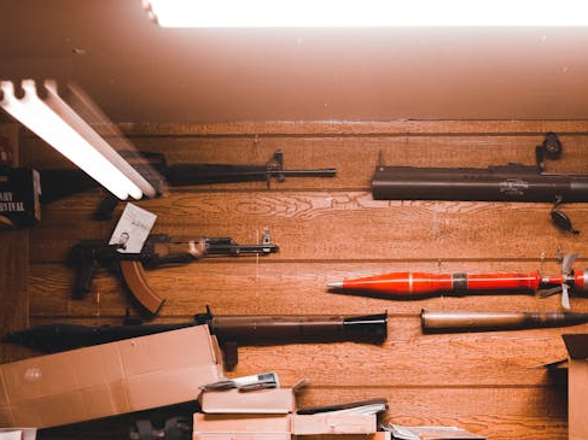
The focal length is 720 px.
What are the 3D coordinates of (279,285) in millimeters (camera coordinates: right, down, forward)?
(-65, 295, 3257)

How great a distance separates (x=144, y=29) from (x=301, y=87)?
74 cm

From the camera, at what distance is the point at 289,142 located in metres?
3.36

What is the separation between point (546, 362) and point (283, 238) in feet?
4.26

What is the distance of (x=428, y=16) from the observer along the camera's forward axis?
189 centimetres

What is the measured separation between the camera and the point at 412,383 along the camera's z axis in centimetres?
317

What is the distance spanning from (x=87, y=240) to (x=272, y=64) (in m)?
1.28

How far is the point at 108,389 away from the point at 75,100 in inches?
48.3

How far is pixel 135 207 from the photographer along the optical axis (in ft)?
10.8

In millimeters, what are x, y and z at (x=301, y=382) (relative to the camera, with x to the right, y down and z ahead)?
(31, 699, 3077)

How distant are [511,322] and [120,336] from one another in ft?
5.57

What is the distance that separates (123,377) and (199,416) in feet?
1.23

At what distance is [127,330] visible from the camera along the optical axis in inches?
122

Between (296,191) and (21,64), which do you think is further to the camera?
(296,191)

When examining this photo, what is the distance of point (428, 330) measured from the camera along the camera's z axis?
10.5 ft

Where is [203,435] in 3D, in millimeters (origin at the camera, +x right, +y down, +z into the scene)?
(-354, 845, 2809)

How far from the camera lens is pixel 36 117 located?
244cm

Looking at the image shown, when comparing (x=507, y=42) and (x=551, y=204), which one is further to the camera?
(x=551, y=204)

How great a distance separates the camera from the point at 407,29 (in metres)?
2.34

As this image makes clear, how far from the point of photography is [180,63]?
264 cm

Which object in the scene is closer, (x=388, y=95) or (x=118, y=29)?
(x=118, y=29)
